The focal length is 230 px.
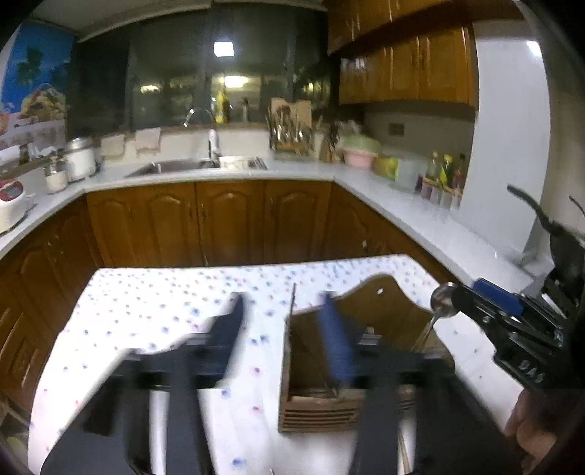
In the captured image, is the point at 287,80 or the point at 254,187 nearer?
the point at 254,187

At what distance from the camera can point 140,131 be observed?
1.231 metres

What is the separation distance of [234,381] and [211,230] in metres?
0.991

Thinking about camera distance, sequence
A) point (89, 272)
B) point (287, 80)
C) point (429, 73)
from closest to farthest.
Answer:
point (429, 73) → point (89, 272) → point (287, 80)

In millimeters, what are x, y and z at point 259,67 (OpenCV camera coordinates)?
(-172, -1321, 1344)

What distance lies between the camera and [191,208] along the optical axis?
3.524ft

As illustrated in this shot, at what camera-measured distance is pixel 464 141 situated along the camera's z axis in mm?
756

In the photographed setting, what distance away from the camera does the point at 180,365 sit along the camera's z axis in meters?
0.064

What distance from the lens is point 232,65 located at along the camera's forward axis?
1.302 meters

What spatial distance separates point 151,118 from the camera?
4.435 ft

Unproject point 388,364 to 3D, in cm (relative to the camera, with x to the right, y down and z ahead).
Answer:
(3.9, 4.5, 6.7)

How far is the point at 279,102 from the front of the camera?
4.134 ft

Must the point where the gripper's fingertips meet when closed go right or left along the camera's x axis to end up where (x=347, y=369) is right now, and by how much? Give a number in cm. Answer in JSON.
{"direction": "right", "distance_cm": 2.3}

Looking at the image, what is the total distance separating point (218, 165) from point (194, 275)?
3.297 ft

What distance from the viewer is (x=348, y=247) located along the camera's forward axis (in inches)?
39.64

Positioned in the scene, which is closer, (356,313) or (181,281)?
(356,313)

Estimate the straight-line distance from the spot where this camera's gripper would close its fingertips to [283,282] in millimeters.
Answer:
296

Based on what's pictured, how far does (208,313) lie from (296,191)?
2.943 feet

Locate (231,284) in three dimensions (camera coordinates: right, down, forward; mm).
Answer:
(-94, 81, 409)

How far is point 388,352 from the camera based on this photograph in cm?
7.4

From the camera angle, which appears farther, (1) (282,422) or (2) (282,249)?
(2) (282,249)

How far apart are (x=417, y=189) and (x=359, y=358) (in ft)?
3.629

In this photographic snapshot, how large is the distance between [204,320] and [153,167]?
4.247 ft

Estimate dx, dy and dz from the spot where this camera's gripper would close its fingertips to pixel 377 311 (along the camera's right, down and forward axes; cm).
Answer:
(7.8, 2.4, 3.6)

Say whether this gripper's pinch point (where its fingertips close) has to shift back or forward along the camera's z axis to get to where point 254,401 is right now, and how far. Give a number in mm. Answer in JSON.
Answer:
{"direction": "forward", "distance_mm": 86}

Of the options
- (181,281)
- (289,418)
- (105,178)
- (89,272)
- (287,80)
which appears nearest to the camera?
(289,418)

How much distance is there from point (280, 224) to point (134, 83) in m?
1.656
